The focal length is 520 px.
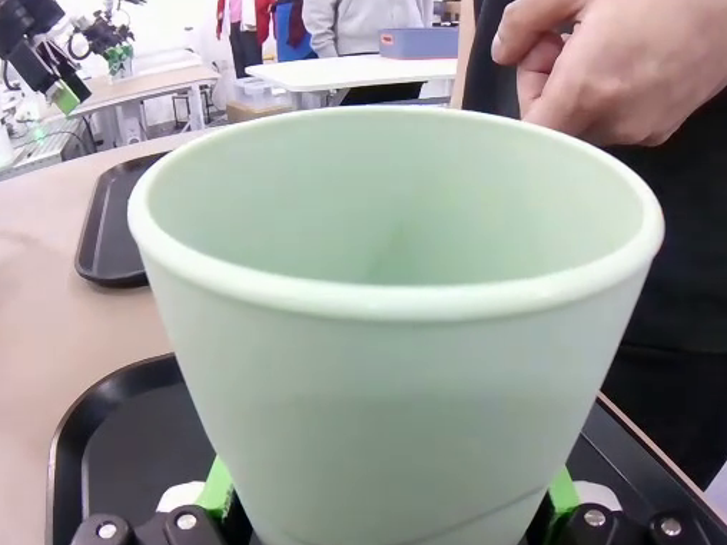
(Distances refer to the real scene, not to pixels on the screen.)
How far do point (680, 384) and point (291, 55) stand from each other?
11.500 feet

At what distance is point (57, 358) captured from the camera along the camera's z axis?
0.308m

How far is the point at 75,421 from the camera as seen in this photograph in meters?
0.236

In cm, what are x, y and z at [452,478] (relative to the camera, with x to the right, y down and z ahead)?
(1.2, 2.8, 6.6)

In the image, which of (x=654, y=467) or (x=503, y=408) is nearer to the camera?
(x=503, y=408)

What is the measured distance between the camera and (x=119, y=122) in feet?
4.808

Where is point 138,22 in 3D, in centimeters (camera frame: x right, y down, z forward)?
(-157.7, -176.3, 309.2)

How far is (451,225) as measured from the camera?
0.120 m

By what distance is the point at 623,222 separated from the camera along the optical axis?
0.078 meters

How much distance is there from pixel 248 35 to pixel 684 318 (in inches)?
159.21

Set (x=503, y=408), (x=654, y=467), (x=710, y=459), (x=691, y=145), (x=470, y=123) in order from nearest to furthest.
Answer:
(x=503, y=408) < (x=470, y=123) < (x=654, y=467) < (x=691, y=145) < (x=710, y=459)

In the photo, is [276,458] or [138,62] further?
[138,62]

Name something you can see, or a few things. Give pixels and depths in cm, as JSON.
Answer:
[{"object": "tumbler", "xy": [397, 331], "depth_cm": 5.1}]

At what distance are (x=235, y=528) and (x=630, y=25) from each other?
0.204 meters

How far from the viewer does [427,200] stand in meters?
0.120

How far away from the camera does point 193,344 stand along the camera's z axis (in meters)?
0.065

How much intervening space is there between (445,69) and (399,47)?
252 millimetres

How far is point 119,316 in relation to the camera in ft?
1.136
